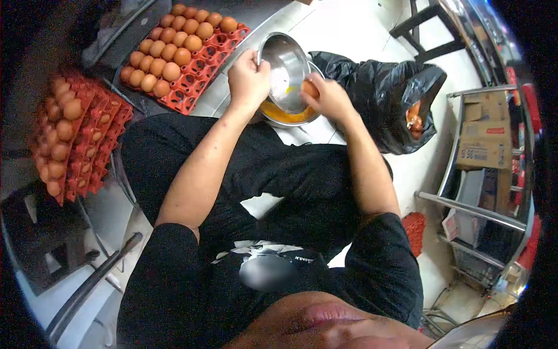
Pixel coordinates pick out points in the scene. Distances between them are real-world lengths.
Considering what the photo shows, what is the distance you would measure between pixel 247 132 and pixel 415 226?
0.913m

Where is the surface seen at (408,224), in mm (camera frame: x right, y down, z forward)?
(683, 242, 684)

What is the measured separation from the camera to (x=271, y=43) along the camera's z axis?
1.216 feet

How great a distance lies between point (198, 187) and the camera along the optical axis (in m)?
0.305

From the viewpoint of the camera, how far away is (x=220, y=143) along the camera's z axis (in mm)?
298

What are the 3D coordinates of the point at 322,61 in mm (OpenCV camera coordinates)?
(183, -420, 546)

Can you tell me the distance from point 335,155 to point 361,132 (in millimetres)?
111

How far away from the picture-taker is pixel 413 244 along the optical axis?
0.691 metres

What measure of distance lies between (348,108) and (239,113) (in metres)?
0.255

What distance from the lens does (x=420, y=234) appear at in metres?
0.687

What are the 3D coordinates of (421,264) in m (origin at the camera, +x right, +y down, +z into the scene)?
(0.904, 0.534, 0.697)

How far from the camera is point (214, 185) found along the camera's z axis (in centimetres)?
33.5

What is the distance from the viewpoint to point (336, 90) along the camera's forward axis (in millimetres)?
377

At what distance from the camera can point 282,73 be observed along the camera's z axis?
0.449 meters

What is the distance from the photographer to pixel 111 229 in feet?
2.259
